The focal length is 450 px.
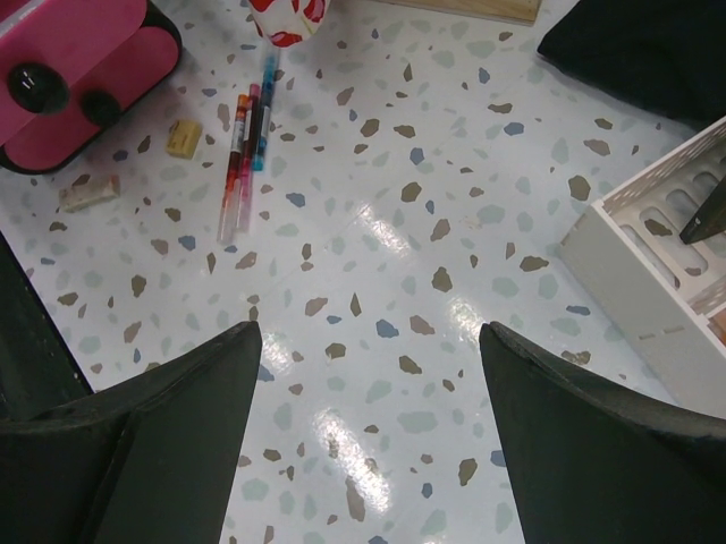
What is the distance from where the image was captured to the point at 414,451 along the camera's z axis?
0.318 metres

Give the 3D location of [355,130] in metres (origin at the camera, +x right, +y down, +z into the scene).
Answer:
(-0.014, -0.128, 0.386)

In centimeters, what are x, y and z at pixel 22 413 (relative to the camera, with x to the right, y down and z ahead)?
(-29.2, 11.2, 36.8)

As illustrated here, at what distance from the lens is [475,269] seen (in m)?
0.341

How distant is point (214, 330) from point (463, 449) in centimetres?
21.4

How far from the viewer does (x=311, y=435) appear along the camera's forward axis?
33.2cm

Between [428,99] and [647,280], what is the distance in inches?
9.12

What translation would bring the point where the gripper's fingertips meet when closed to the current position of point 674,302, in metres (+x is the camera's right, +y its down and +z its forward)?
(0.161, -0.006, 0.083)

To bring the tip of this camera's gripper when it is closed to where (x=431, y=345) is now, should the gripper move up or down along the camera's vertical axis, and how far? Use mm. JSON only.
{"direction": "down", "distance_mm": 31}

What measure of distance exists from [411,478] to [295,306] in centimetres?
15.5

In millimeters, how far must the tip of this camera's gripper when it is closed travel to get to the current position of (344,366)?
198

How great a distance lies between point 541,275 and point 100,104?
1.297 ft

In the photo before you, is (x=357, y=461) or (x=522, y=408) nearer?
(x=522, y=408)

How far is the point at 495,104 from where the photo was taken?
0.370 m

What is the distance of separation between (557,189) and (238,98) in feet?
0.949

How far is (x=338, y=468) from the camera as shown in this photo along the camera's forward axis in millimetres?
323

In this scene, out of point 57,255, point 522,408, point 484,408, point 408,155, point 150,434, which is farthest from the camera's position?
point 57,255

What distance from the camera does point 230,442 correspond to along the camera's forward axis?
0.119 meters

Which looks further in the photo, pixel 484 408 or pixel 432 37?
pixel 432 37

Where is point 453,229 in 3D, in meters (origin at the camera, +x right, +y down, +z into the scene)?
(0.064, -0.039, 0.351)

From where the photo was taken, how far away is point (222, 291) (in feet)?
1.217

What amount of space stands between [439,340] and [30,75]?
31.1 cm

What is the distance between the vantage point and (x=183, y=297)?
37.5 centimetres

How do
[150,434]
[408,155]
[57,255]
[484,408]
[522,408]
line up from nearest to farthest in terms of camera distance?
[150,434], [522,408], [484,408], [408,155], [57,255]

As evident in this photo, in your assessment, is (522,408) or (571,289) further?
(571,289)

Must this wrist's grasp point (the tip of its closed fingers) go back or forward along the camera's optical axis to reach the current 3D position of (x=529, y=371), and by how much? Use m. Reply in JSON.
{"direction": "back", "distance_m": 0.047}

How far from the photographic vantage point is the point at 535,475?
0.099 meters
